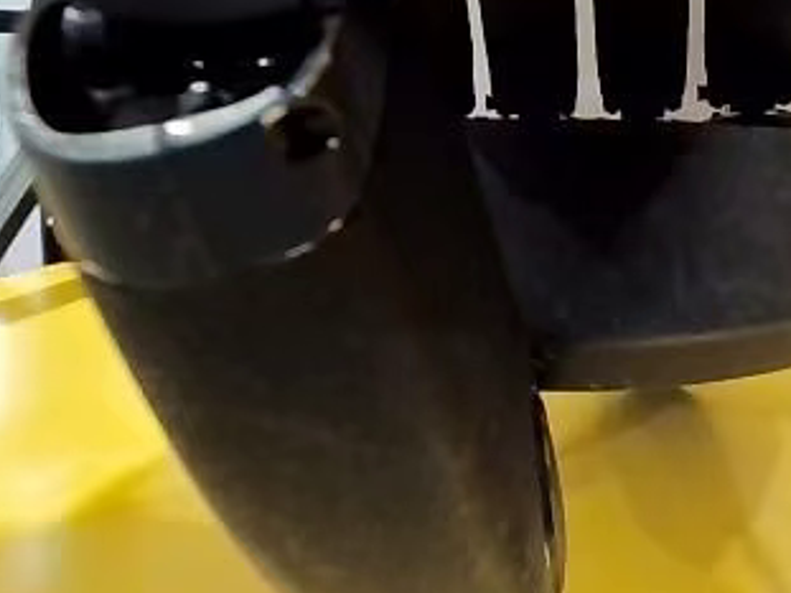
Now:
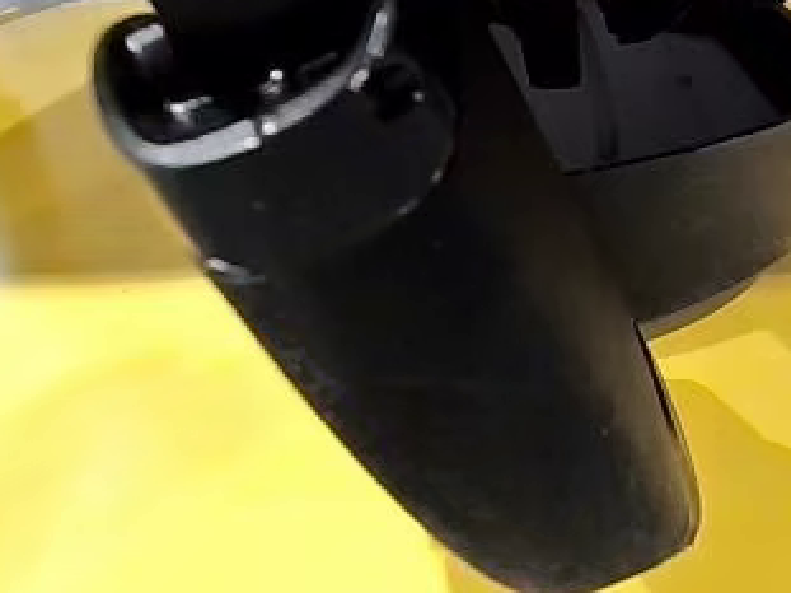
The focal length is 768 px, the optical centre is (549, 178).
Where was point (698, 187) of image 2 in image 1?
moved
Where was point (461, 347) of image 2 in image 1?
on the gripper
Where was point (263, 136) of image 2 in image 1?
moved
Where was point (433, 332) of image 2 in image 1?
on the gripper
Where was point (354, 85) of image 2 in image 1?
moved
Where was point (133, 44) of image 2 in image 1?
on the gripper
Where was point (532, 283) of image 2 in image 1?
on the gripper
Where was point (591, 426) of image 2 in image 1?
on the gripper
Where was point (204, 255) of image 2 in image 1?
on the gripper
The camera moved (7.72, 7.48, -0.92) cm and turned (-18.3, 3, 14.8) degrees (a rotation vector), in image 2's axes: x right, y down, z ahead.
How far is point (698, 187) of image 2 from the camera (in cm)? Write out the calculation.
Same point in image 1: it moved, so can't triangulate
Depth ≈ 9.9 cm
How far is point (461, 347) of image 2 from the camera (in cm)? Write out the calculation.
Same point in image 1: it moves with the camera, so can't triangulate
Depth ≈ 6.8 cm
